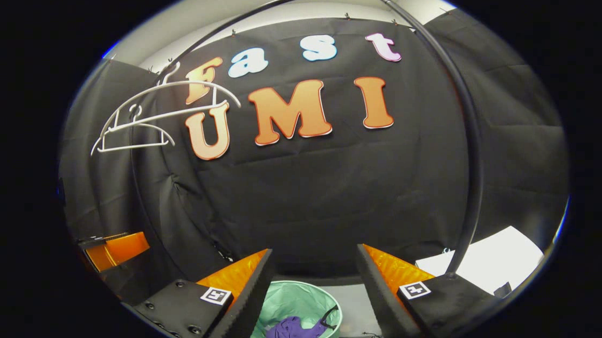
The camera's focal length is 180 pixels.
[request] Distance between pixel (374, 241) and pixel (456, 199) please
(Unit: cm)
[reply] 60.4 cm
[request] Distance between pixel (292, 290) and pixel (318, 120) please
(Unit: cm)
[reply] 86.0 cm
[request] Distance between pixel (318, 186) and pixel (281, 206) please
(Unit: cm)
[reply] 23.4 cm
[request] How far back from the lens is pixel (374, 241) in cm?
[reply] 87.2 cm
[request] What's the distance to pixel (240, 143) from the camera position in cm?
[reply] 83.8 cm
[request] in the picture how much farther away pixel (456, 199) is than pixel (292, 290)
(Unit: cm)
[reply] 18.4 cm
